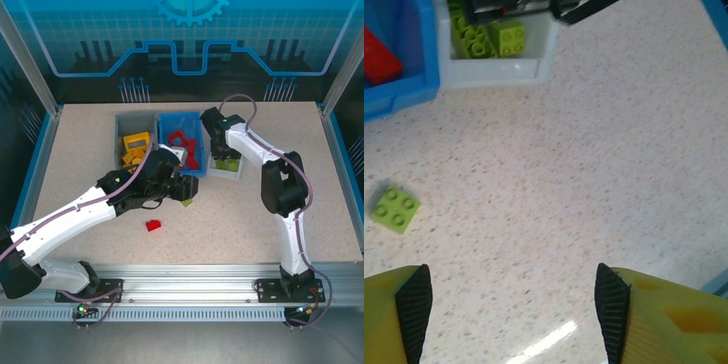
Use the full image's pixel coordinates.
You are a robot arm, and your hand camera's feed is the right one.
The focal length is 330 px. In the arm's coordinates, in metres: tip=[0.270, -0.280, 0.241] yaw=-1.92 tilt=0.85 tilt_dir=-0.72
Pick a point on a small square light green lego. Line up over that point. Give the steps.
Small square light green lego: at (396, 211)
Spot straight below the gripper: (418, 271)
Offset right in the image ≈ -0.026 m
Offset up in the image ≈ 0.050 m
Image right, in the arm's axes = (cos(yaw), sin(yaw)) = (cos(-1.92), sin(-1.92)) = (-0.342, -0.940)
Image up, in the arm's axes = (-sin(yaw), cos(yaw)) = (0.940, -0.342)
Move = offset right * image right + offset up * image up = -0.026 * (-0.342, -0.940) + 0.050 * (0.940, -0.342) = (0.056, 0.007) m
Goal = tip + move = (0.270, -0.280) + (0.056, 0.007) = (0.326, -0.273) m
Distance to move = sqrt(0.056^2 + 0.007^2) = 0.056 m
Already lined up (within 0.02 m)? 0.056 >= 0.02, so no
